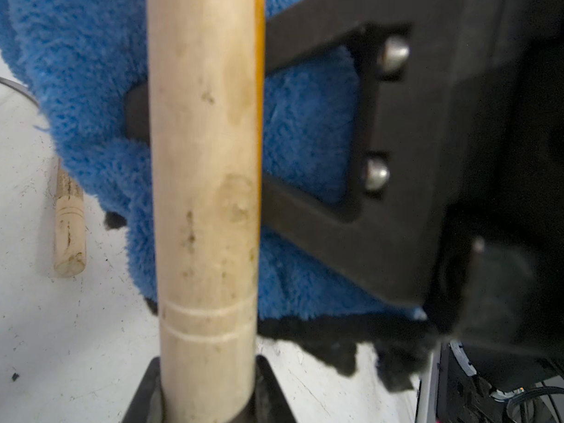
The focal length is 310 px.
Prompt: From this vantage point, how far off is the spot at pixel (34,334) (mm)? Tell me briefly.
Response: Close to 186 millimeters.

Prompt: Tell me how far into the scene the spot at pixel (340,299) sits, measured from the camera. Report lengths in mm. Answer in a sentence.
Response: The depth is 83 millimeters.

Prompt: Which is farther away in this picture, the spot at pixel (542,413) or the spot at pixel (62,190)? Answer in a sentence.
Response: The spot at pixel (542,413) is the more distant one.

